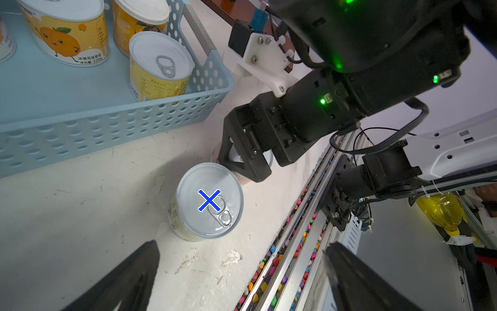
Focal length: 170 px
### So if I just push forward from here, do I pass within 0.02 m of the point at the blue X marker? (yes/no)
no

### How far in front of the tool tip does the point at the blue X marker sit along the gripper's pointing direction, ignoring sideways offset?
roughly 0.081 m

